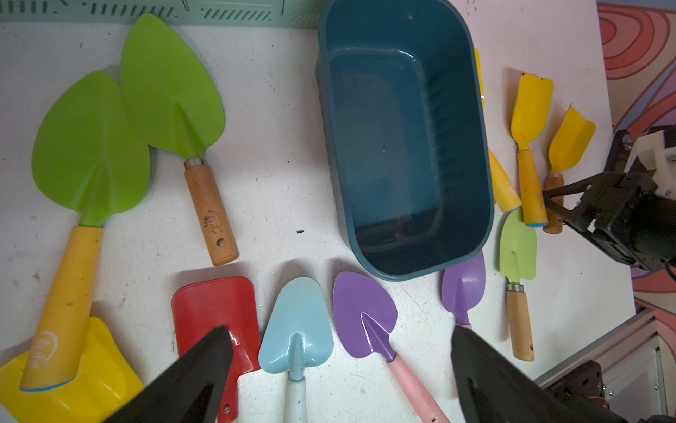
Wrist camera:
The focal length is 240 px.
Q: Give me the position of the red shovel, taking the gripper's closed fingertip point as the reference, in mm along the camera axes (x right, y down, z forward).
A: (-107, 28, 112)
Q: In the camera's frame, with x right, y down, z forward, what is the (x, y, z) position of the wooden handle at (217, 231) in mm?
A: (-99, 18, 192)
